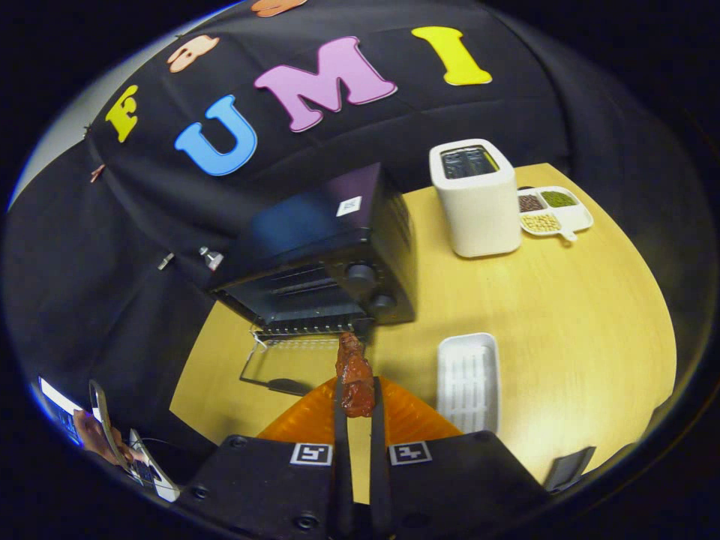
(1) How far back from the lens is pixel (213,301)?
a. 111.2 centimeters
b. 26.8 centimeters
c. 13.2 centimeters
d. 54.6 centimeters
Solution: a. 111.2 centimeters
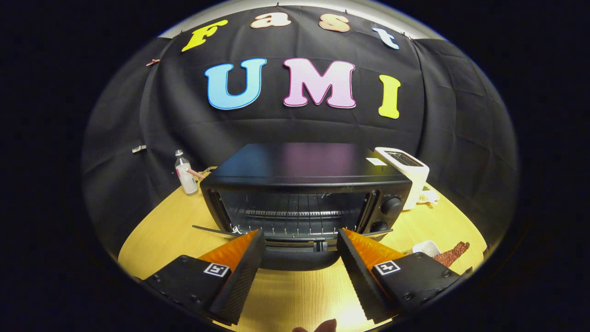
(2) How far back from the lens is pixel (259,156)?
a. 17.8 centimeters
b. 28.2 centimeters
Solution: b. 28.2 centimeters
